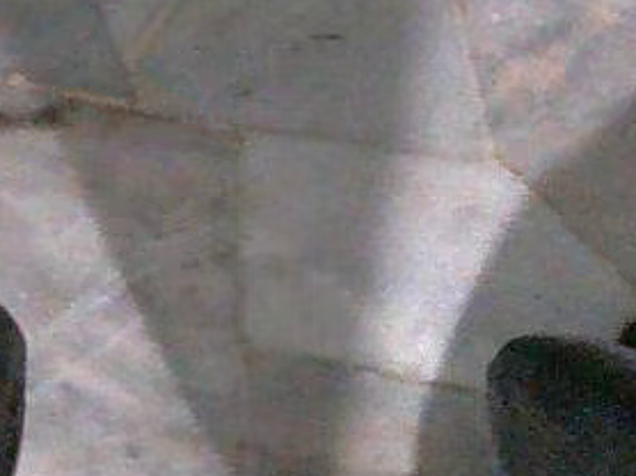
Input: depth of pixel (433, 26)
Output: 67.0 centimeters.
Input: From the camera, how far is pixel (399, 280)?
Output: 65.7 centimeters.
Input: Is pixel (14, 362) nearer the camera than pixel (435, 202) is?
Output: Yes.
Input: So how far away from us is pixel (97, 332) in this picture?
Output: 65.1 centimeters.
